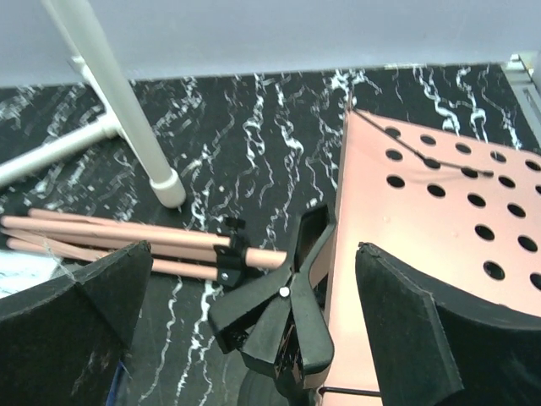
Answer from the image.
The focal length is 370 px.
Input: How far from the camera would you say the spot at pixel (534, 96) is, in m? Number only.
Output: 0.549
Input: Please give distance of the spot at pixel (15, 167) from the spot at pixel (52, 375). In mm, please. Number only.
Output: 545
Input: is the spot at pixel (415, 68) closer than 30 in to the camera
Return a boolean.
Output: true
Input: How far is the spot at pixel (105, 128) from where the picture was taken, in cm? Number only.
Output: 55.0
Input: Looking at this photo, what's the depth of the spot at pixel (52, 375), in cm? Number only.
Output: 8.1
